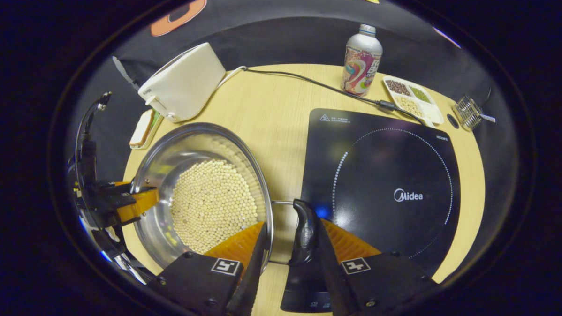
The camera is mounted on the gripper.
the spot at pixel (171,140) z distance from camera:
18.2 cm
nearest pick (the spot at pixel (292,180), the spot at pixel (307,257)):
The spot at pixel (307,257)
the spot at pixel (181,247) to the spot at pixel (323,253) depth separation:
9.1 cm
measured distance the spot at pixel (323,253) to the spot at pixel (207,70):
45.7 cm
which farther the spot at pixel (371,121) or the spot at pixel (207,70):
The spot at pixel (207,70)
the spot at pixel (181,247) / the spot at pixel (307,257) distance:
21.3 cm
